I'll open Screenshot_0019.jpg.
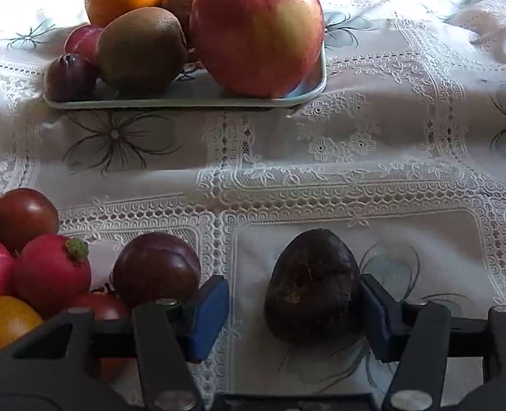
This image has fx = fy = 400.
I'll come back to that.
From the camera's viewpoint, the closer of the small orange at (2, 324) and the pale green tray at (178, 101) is the small orange.
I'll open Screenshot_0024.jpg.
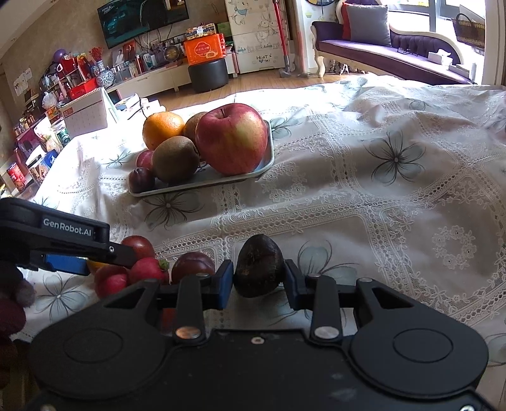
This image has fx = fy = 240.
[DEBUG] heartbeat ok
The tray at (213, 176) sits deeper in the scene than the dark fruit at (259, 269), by 13.8 cm.
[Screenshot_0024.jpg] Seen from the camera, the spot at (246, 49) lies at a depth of 225.1 cm.
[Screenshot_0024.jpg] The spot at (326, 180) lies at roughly 24.6 cm from the camera.
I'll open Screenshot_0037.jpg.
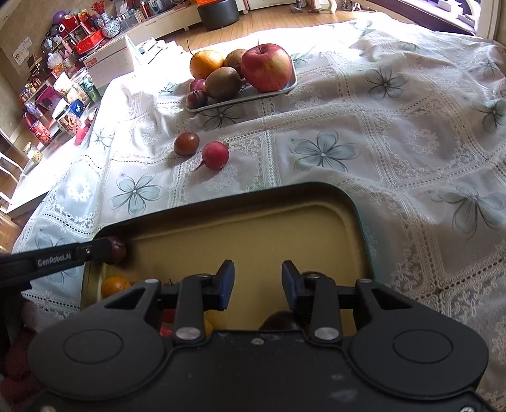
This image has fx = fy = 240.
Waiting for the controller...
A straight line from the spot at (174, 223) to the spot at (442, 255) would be 26.7 cm long.
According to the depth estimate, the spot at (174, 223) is 24.9 cm from the camera.
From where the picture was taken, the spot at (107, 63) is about 68.0 cm away.
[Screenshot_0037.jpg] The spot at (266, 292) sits 20.6 cm from the camera.
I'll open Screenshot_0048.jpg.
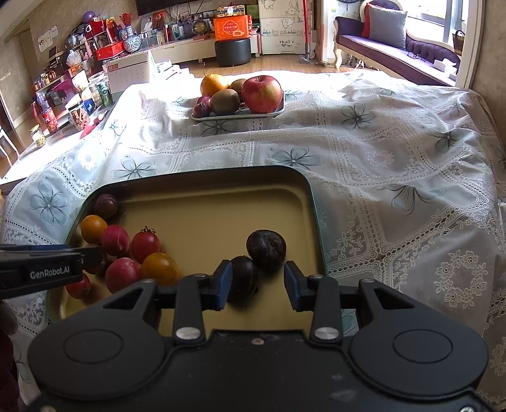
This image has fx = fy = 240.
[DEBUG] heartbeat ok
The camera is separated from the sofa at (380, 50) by 123.6 cm.
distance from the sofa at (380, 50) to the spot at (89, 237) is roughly 187.3 cm
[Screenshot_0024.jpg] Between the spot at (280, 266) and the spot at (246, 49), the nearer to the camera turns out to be the spot at (280, 266).
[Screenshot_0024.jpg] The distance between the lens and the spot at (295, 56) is 215.6 cm.
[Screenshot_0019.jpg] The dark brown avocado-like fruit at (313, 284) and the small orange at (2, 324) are 12.3 cm apart.
